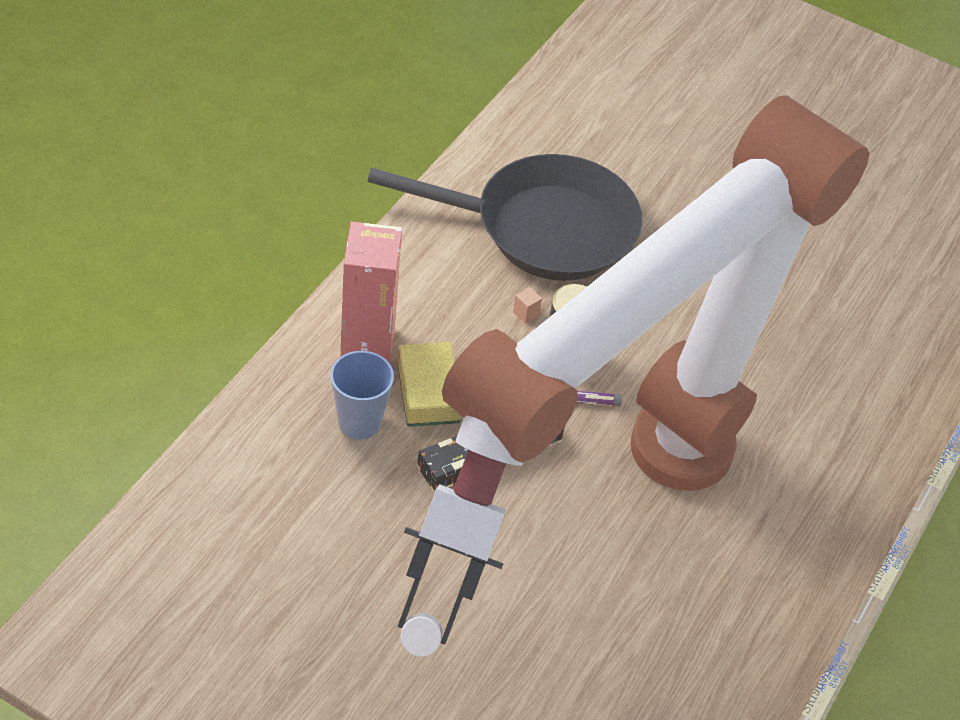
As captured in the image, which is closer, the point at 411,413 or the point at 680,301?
the point at 680,301

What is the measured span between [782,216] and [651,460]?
0.439m

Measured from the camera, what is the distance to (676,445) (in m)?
2.246

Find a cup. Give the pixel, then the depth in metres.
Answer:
(361,392), 2.292 metres

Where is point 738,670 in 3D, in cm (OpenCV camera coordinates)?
(31.7, 38.1, 210.7)

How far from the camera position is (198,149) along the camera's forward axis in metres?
3.771

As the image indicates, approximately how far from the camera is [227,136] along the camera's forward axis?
3804mm

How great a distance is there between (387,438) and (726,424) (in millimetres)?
448

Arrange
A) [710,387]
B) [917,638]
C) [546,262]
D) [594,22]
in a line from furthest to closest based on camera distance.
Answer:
[917,638] > [594,22] > [546,262] > [710,387]

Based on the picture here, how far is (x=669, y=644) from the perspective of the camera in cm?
212.2

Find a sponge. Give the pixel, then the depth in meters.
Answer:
(425, 383), 2.295 meters

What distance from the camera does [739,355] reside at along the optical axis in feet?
6.973

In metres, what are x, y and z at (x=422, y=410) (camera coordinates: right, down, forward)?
(-0.076, 0.067, 2.273)

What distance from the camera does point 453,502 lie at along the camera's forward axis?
1.949m

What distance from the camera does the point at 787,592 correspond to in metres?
2.184

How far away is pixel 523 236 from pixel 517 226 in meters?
0.021

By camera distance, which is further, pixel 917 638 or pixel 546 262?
pixel 917 638

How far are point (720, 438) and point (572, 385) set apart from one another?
34.4 cm

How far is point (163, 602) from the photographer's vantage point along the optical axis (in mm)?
2098
